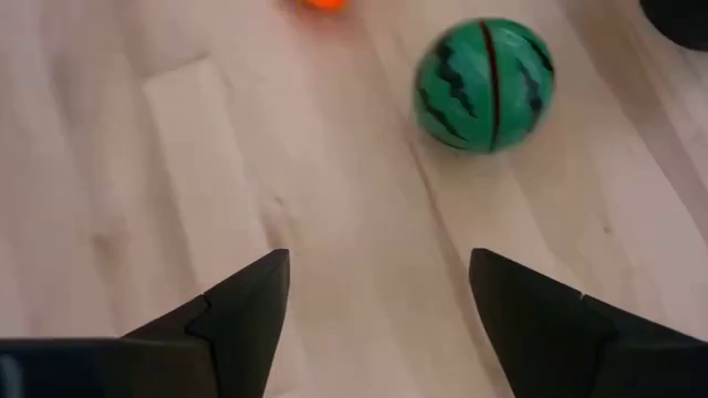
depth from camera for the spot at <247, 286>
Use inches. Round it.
The spot at <247, 286> sits about 3 inches away.
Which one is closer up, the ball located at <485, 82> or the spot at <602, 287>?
The ball located at <485, 82>, by the look of it.
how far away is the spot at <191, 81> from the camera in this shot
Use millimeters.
Its depth is about 205 millimeters.
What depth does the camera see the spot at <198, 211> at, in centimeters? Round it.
It's about 19 centimeters away.
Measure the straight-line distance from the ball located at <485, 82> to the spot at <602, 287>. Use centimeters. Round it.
approx 13 centimeters
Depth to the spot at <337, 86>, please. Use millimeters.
It's roughly 202 millimeters from the lens.
